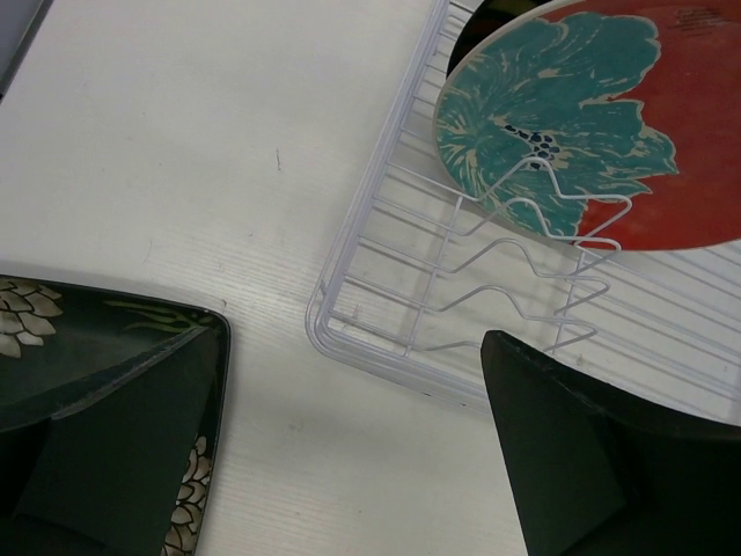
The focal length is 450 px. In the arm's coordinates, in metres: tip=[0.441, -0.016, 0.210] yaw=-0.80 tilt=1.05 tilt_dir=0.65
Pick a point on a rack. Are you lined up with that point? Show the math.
Rack: at (423, 272)
Going straight down, the gripper lands at: (305, 348)
Gap right in the picture ≈ 0.089 m
Gap up in the picture ≈ 0.059 m
Picture right, in the arm's axes = (cos(yaw), sin(yaw)) = (cos(-0.80), sin(-0.80)) = (0.697, -0.717)
Picture up, in the arm's axes = (-sin(yaw), cos(yaw)) = (0.717, 0.697)
Move = gap right * picture right + gap up * picture up = 0.089 * (0.697, -0.717) + 0.059 * (0.717, 0.697) = (0.104, -0.023) m
Target = tip + move = (0.441, -0.016) + (0.104, -0.023) = (0.545, -0.039) m
Distance to move = sqrt(0.104^2 + (-0.023)^2) = 0.107 m
Lined up (within 0.02 m)? 0.107 >= 0.02, so no
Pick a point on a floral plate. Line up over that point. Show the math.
Floral plate: at (614, 92)
Going straight down, the gripper lands at: (305, 348)
Gap right in the picture ≈ 0.139 m
Gap up in the picture ≈ 0.126 m
Picture right, in the arm's axes = (cos(yaw), sin(yaw)) = (cos(-0.80), sin(-0.80)) = (0.697, -0.717)
Picture up, in the arm's axes = (-sin(yaw), cos(yaw)) = (0.717, 0.697)
Move = gap right * picture right + gap up * picture up = 0.139 * (0.697, -0.717) + 0.126 * (0.717, 0.697) = (0.187, -0.012) m
Target = tip + move = (0.441, -0.016) + (0.187, -0.012) = (0.628, -0.028) m
Distance to move = sqrt(0.187^2 + (-0.012)^2) = 0.187 m
Lined up before moving (within 0.02 m)? 0.187 >= 0.02, so no
